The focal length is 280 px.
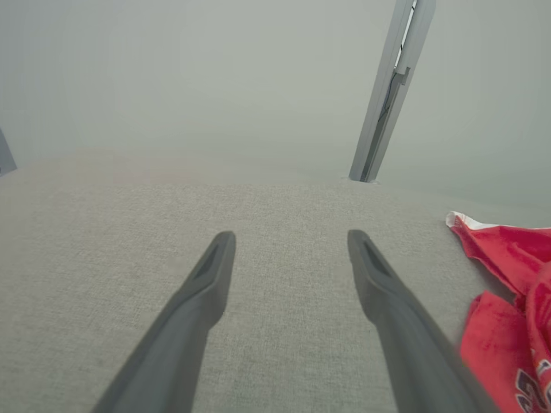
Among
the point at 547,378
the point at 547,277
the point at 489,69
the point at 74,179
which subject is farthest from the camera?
the point at 489,69

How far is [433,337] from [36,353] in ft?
0.71

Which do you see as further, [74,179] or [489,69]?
[489,69]

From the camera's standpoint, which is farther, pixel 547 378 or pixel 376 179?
pixel 376 179

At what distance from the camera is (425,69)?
56.6cm

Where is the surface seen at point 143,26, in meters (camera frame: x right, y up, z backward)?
(-0.276, 0.378, -0.593)

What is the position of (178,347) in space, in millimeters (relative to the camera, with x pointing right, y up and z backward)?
(-22, -32, -65)

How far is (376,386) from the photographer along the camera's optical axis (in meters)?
0.17

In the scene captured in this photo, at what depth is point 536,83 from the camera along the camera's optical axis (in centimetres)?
53.5

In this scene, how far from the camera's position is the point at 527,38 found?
497mm

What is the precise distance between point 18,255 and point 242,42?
533mm

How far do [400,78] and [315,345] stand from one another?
59.3cm

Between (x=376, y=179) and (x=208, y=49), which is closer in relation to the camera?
(x=208, y=49)

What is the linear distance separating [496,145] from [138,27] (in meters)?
0.84

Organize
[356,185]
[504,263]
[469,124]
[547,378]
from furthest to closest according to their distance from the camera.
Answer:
[469,124] → [356,185] → [504,263] → [547,378]

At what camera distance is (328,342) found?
0.19 meters

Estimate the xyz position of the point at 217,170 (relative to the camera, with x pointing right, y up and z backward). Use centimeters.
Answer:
(-8.0, 5.0, -39.9)

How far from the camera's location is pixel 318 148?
68.6cm

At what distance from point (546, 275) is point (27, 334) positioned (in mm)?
358

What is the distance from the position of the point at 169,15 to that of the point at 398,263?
636 millimetres

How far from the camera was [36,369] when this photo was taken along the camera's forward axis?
0.540 ft

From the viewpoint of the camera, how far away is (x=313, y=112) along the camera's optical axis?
2.100 ft

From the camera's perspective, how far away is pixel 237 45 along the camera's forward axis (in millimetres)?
587
